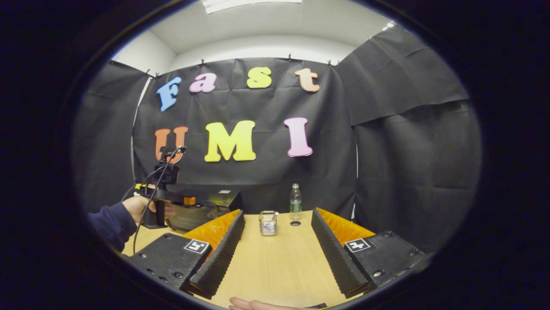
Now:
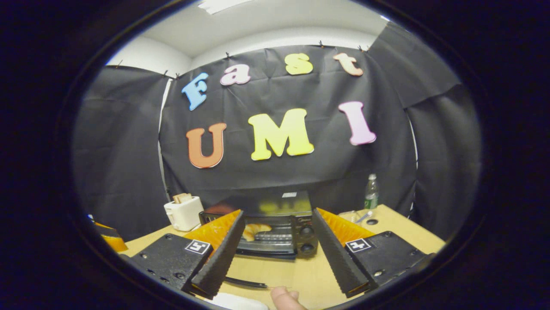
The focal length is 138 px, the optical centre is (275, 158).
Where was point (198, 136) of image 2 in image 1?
[164, 136]
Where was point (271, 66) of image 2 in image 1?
[235, 78]
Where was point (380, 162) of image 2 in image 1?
[316, 173]
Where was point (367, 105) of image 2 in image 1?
[312, 121]
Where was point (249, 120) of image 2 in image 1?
[206, 127]
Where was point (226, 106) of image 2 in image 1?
[190, 112]
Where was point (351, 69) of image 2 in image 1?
[308, 85]
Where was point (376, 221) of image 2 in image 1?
[299, 223]
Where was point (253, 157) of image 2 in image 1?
[206, 159]
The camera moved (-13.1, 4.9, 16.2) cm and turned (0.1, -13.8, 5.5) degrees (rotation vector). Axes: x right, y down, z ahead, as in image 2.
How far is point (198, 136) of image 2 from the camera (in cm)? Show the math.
In image 1: (164, 136)
Lens distortion: too large to triangulate
Estimated depth ≈ 81.6 cm
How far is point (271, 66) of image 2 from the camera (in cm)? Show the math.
In image 1: (235, 78)
Lens distortion: too large to triangulate
Estimated depth ≈ 78.4 cm
